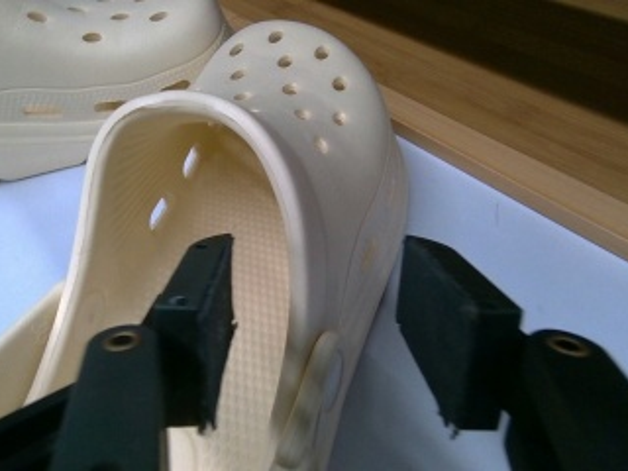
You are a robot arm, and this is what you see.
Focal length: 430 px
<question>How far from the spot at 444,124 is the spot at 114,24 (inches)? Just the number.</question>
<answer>7.2</answer>
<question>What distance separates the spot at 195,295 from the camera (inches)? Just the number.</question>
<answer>2.9</answer>
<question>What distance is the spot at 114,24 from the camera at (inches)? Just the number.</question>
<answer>8.3</answer>
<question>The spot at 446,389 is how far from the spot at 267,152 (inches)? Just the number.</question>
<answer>2.3</answer>
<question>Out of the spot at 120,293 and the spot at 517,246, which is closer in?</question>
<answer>spot at 120,293</answer>
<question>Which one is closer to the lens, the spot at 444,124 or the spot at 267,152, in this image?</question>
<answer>spot at 267,152</answer>
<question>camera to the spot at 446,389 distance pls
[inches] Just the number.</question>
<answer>3.3</answer>
